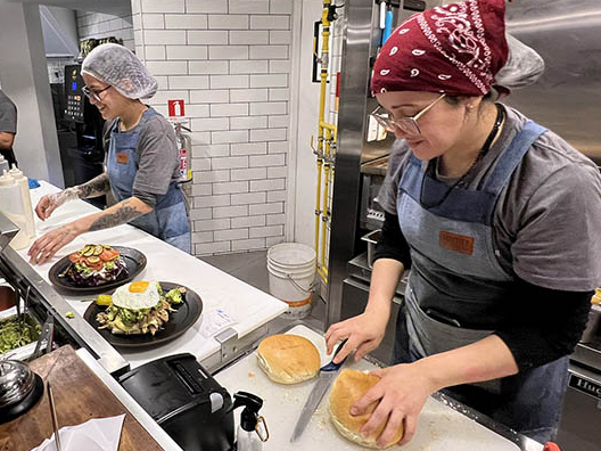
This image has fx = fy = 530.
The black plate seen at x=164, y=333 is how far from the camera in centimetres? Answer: 108.3
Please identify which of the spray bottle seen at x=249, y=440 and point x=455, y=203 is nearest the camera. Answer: spray bottle seen at x=249, y=440
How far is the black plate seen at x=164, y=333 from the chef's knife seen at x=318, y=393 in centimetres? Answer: 33.8
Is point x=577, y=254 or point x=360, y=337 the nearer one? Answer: point x=577, y=254
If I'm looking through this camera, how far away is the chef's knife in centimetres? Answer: 93.1
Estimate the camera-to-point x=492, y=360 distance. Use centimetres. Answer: 87.0
